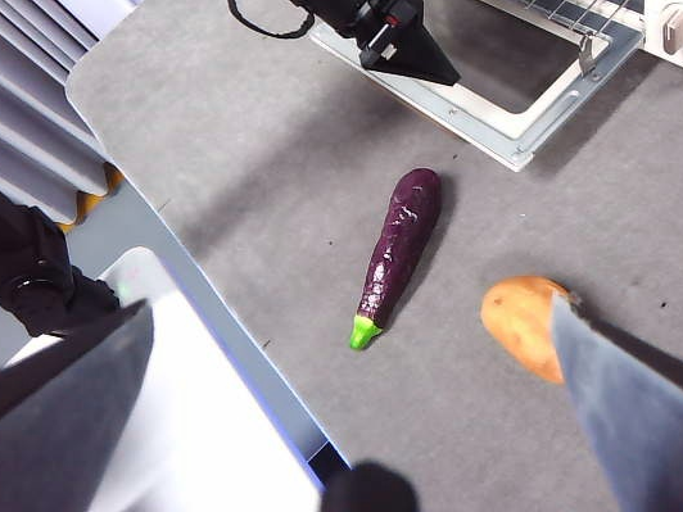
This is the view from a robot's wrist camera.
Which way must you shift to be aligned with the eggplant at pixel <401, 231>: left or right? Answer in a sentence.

The side of the gripper that the eggplant at pixel <401, 231> is on is the right.

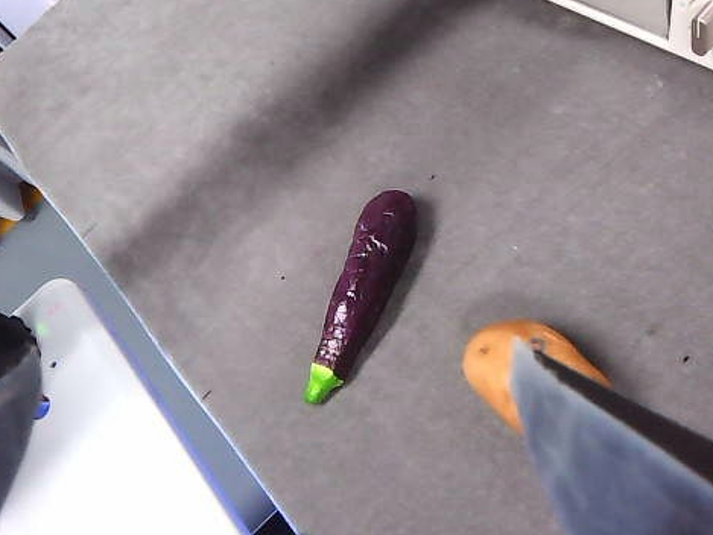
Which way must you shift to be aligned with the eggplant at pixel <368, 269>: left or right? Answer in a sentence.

The side of the gripper that the eggplant at pixel <368, 269> is on is the right.

